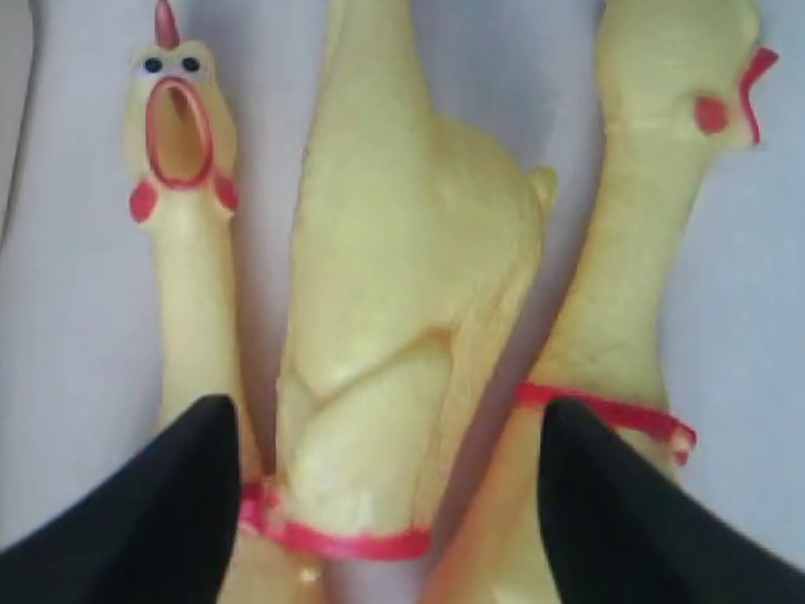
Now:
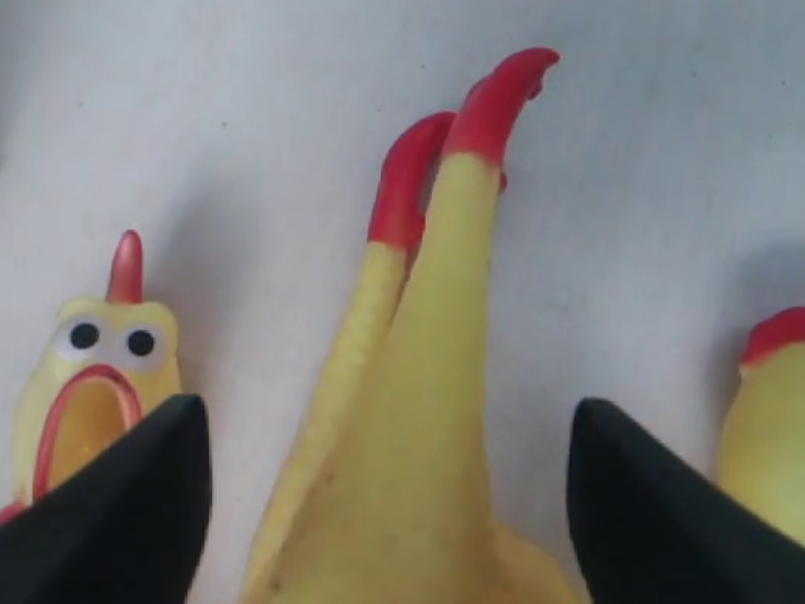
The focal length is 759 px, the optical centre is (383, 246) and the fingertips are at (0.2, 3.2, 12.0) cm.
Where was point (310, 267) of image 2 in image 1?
[296, 6]
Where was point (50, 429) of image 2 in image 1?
[150, 125]
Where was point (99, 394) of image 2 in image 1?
[174, 95]
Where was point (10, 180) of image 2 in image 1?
out of view
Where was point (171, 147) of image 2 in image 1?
out of view
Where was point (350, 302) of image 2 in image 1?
[329, 22]
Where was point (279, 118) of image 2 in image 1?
out of view
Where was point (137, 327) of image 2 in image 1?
[185, 56]
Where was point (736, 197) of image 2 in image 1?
out of view
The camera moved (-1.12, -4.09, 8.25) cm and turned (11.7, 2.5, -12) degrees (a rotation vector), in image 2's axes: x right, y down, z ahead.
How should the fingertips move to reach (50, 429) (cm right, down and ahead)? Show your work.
Match in image 1: (150, 125)
Lens distortion: small
Without the rotation = (150, 125) rotated by (-11.7, -2.5, 12) degrees = (132, 230)
Parallax in y = 230 - 429 = -199 px
Pixels from centre = 230 - 246 = -16 px
Depth = (focal length * move down - pixels from centre * move ahead) / parallax = (759 * (-4.09) - (-16) * 8.25) / (-199) = (-3104.31 - (-132)) / (-199) = -2972.31 / (-199) = 14.9 cm
Right of the camera = (x - centre x) * depth / focal length = (50 - 383) * 14.9 / 759 = -6.5 cm
Down from the camera = (y - centre y) * depth / focal length = (429 - 246) * 14.9 / 759 = 3.6 cm
From the fingertips = (right, down, depth) - fingertips = (-6.5, 3.6, 14.9) - (0.2, 3.2, 12.0) = (-6.7, 0.4, 2.9) cm
Would closing now pinch that exact spot? no
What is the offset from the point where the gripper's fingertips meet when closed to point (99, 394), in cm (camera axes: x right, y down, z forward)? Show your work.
Match in image 1: (174, 95)
Lens distortion: small
Without the rotation = (174, 95) rotated by (-11.7, -2.5, 12) degrees = (163, 207)
Parallax in y = 207 - 394 = -187 px
Pixels from centre = 207 - 246 = -39 px
Depth = (focal length * move down - pixels from centre * move ahead) / parallax = (759 * (-4.09) - (-39) * 8.25) / (-187) = (-3104.31 - (-321.75)) / (-187) = -2782.56 / (-187) = 14.9 cm
Right of the camera = (x - centre x) * depth / focal length = (99 - 383) * 14.9 / 759 = -5.6 cm
Down from the camera = (y - centre y) * depth / focal length = (394 - 246) * 14.9 / 759 = 2.9 cm
From the fingertips = (right, down, depth) - fingertips = (-5.6, 2.9, 14.9) - (0.2, 3.2, 12.0) = (-5.8, -0.3, 2.9) cm
Would closing now pinch that exact spot? no
